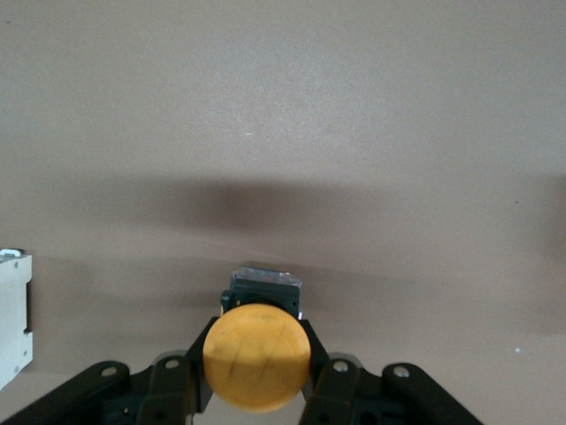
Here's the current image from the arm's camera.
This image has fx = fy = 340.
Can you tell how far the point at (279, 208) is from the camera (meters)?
0.213 m
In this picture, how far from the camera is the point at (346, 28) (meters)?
0.198 m
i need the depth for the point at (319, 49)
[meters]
0.199 m
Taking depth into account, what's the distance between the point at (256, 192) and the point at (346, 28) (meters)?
0.109 m
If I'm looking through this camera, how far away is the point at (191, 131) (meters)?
0.203 m
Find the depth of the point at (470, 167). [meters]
0.215 m
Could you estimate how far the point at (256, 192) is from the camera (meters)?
0.211 m
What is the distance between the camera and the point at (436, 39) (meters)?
0.201 m
